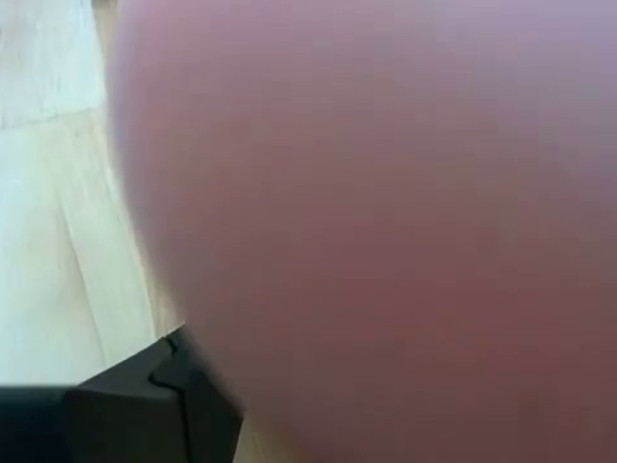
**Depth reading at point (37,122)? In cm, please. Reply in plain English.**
It's about 13.4 centimeters away.

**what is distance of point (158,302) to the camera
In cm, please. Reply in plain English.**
Somewhere near 11.2 centimeters.

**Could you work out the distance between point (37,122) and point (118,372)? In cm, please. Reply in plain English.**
Somewhere around 10.8 centimeters.

